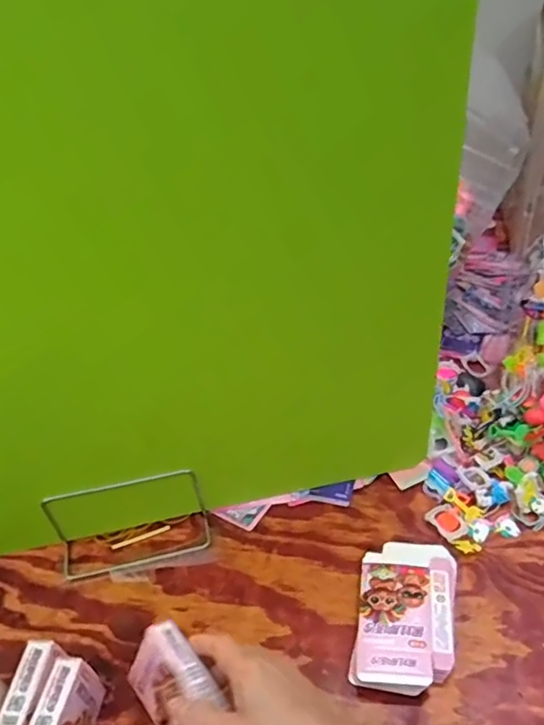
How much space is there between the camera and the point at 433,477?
0.650m

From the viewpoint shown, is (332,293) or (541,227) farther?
(541,227)

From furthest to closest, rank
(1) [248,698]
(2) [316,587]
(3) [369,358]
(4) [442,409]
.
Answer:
(4) [442,409] > (3) [369,358] > (2) [316,587] > (1) [248,698]

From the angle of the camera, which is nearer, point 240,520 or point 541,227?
point 240,520

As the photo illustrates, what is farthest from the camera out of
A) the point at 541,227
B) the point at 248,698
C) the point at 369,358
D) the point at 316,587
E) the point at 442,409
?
the point at 541,227

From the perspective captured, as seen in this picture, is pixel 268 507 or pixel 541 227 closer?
pixel 268 507

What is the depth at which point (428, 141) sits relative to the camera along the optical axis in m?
0.488

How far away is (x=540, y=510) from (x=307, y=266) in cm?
35.5

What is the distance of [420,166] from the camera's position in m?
0.502

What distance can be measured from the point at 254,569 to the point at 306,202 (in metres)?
0.363

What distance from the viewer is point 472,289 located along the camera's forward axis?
3.270 feet

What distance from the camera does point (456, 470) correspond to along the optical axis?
25.42 inches

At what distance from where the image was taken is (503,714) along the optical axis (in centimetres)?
44.0

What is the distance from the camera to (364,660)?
1.550 ft

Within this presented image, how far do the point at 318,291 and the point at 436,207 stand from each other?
151 mm

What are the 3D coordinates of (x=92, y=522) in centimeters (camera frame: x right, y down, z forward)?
(-19.2, 17.4, 64.4)

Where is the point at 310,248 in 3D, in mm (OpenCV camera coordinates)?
(40, -109, 614)

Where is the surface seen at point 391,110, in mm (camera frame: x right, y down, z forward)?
(95, -193, 496)

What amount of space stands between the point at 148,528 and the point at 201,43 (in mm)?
467

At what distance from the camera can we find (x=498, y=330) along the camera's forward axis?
88.3cm

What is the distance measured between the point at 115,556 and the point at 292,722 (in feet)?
1.052

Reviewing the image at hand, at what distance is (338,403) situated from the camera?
652mm

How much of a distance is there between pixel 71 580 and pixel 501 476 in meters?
0.477
